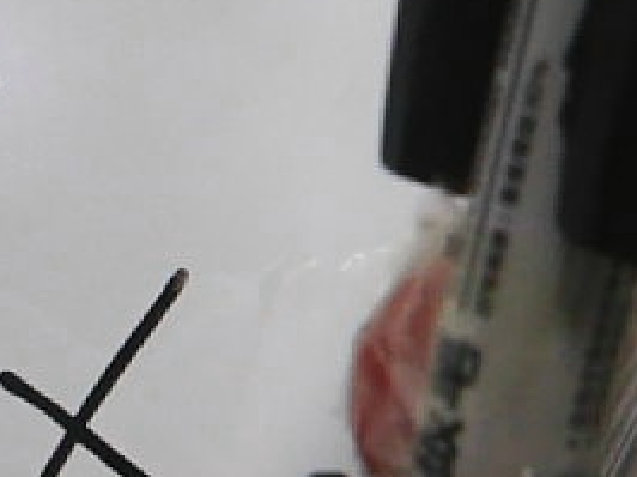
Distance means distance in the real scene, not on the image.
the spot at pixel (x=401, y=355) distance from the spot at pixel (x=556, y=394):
2.1cm
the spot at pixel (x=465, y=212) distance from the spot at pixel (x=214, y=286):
15.0cm
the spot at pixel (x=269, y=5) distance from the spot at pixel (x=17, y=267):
9.2cm
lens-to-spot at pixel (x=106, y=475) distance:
22.3cm
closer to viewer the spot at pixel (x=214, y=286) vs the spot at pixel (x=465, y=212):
The spot at pixel (x=465, y=212)
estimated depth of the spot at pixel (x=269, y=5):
28.8cm
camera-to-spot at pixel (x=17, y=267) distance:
23.8cm
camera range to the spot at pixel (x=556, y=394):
9.2cm
